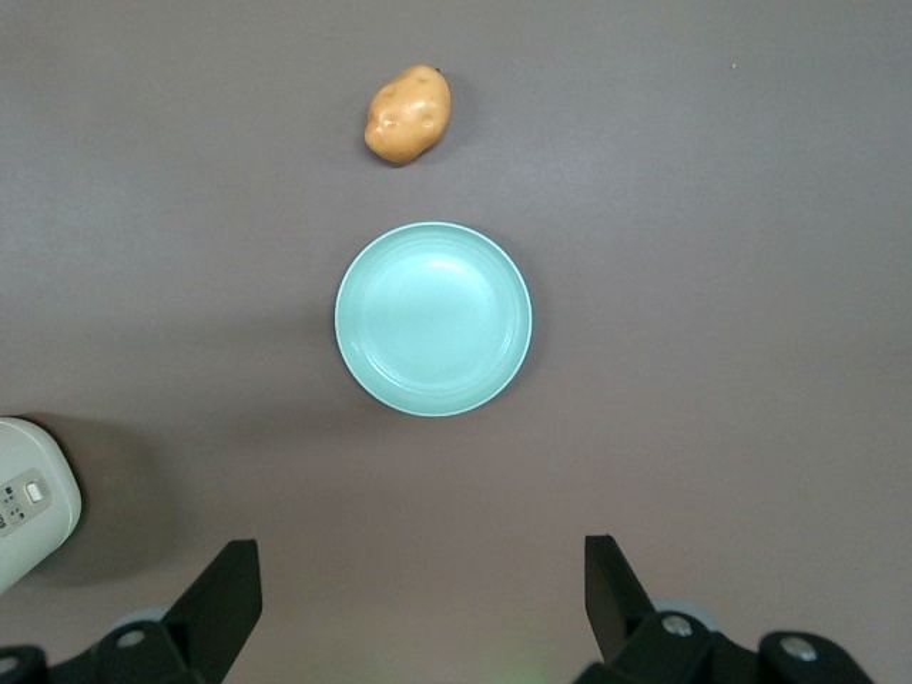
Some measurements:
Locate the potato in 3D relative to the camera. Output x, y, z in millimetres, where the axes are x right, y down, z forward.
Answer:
(-47, -210, 493)
